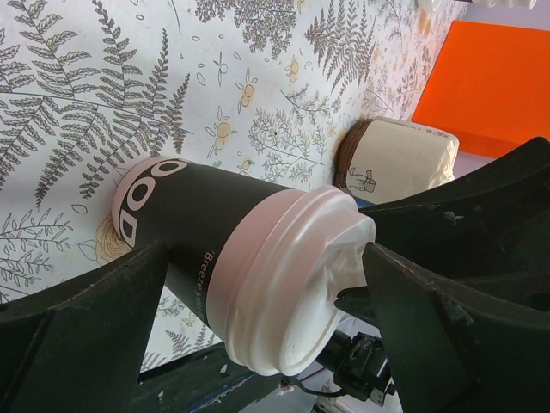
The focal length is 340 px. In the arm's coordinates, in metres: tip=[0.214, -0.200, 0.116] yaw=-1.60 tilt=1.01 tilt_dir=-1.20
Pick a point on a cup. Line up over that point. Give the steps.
Cup: at (215, 231)
Where the gripper would land: (265, 250)
Offset right in the image ~ -0.016 m
Offset up in the image ~ 0.015 m
Image right, in the arm's axes = (cos(yaw), sin(yaw)) = (cos(-1.60), sin(-1.60)) = (-0.029, -1.000)
Image up, in the arm's axes = (-sin(yaw), cos(yaw)) = (1.000, -0.029)
Move = offset right * image right + offset up * image up = -0.016 * (-0.029, -1.000) + 0.015 * (1.000, -0.029) = (0.015, 0.016) m
New position = tip + move = (0.214, -0.200) + (0.015, 0.016) = (0.229, -0.184) m
Length of the move = sqrt(0.015**2 + 0.016**2) = 0.022 m
Already lined up (within 0.02 m)? 0.022 >= 0.02, so no
